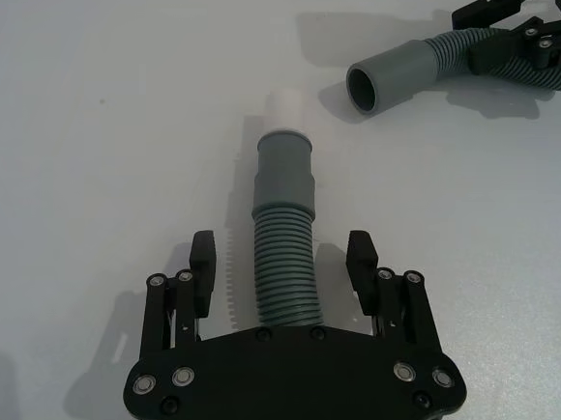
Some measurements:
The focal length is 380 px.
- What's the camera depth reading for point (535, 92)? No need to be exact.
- Approximately 0.23 m
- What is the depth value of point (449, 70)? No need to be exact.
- Approximately 0.19 m
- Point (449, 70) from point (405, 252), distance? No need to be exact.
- Approximately 0.10 m
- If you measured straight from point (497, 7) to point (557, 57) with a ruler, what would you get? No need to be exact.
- Approximately 0.04 m
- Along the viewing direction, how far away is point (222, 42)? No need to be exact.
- Approximately 0.20 m
